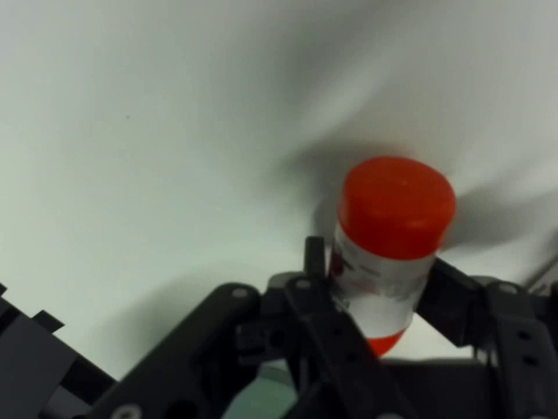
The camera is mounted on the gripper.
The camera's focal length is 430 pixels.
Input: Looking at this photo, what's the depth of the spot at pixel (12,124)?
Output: 188 millimetres.
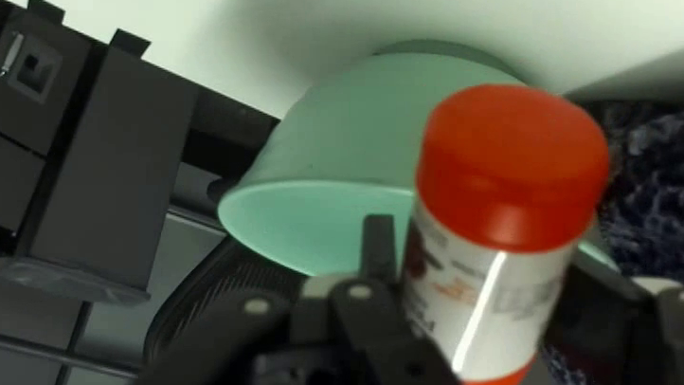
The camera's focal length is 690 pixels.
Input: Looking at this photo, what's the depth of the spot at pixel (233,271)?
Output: 1050 millimetres.
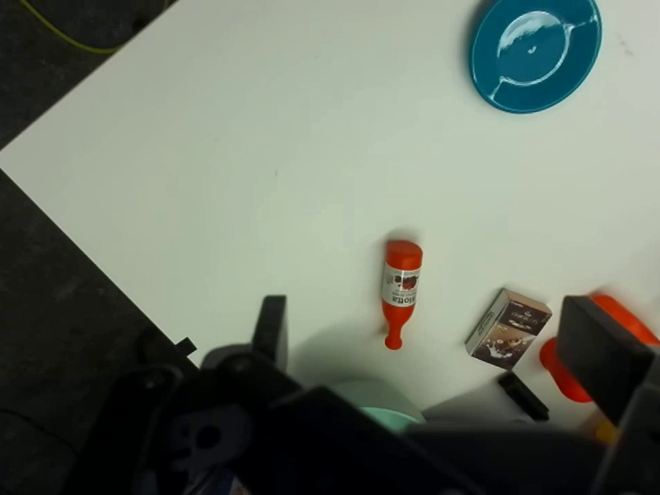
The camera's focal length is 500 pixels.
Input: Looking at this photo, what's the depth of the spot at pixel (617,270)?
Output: 491 millimetres.
